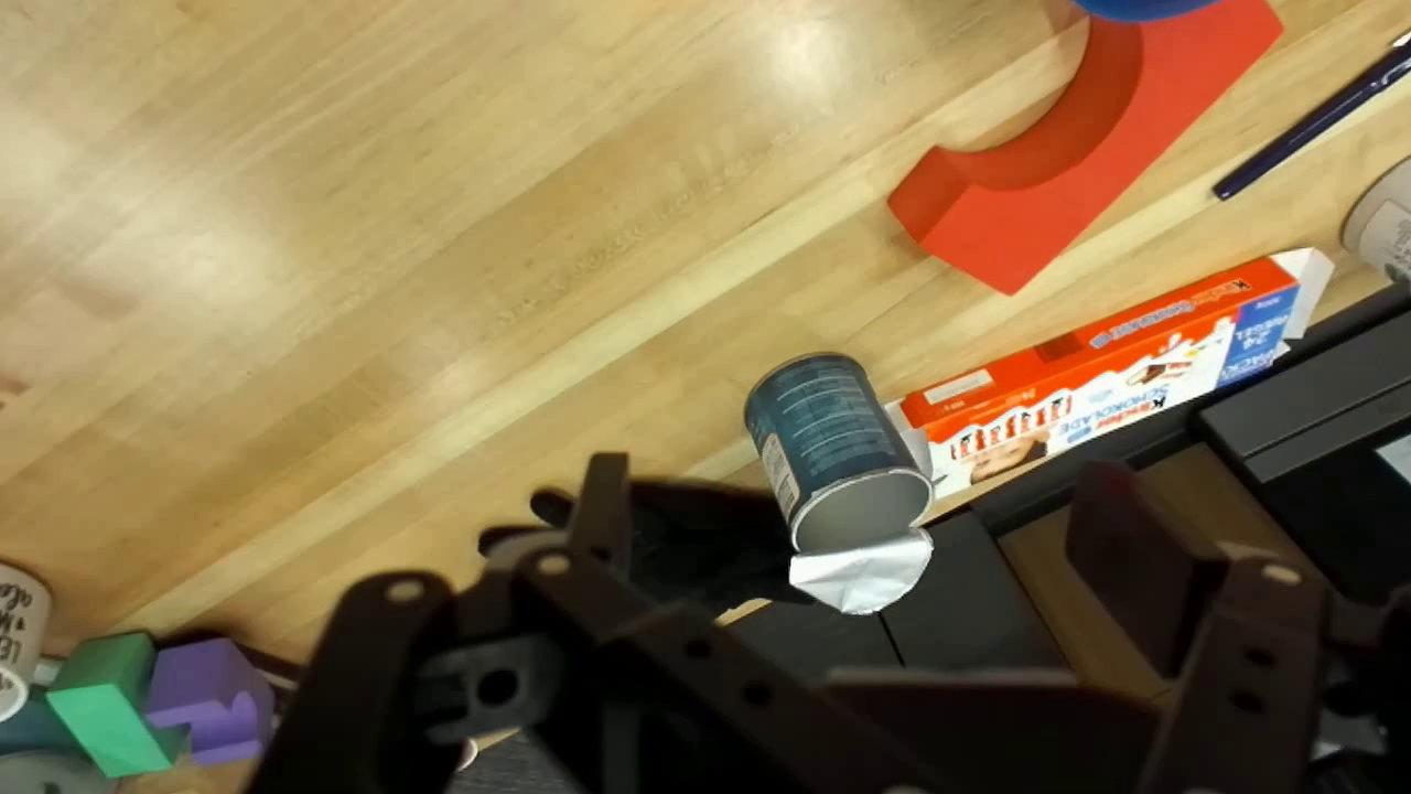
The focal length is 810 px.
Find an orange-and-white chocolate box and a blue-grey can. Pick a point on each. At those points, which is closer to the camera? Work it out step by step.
Orange-and-white chocolate box: at (1112, 374), depth ~ 48.3 cm
Blue-grey can: at (826, 429), depth ~ 40.5 cm
Compare the depths: 40.5 < 48.3
Closer to the camera: blue-grey can
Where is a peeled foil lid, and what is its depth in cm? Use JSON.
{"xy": [865, 569], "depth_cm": 42.5}
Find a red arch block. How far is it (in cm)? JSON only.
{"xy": [1025, 208], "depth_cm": 35.4}
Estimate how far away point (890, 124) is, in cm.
34.9
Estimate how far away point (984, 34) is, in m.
0.33
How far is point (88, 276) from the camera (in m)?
0.31
